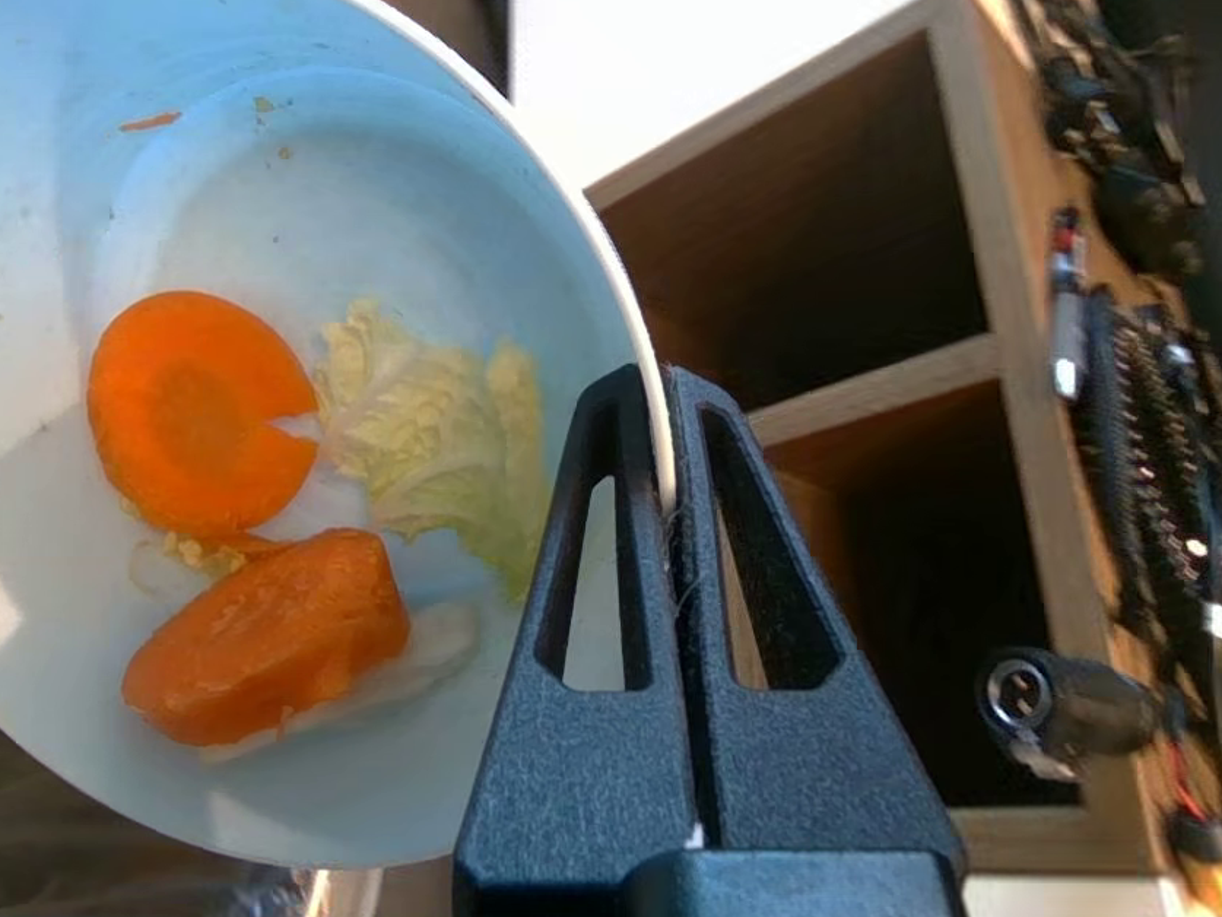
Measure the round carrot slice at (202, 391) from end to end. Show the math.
Physical size ~ 4.0 cm
Endpoints: (202, 294), (202, 535)
Size in pixels = 535 - 294 = 241 px
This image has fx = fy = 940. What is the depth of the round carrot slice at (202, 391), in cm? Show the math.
Distance from the camera = focal length * physical size / size in pixels = 940 * 4.0 / 241 = 15.6 cm
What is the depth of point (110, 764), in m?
0.136
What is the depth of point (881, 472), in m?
0.467
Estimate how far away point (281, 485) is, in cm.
15.9
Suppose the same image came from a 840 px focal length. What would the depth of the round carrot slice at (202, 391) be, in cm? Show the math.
Distance from the camera = focal length * physical size / size in pixels = 840 * 4.0 / 241 = 13.9 cm
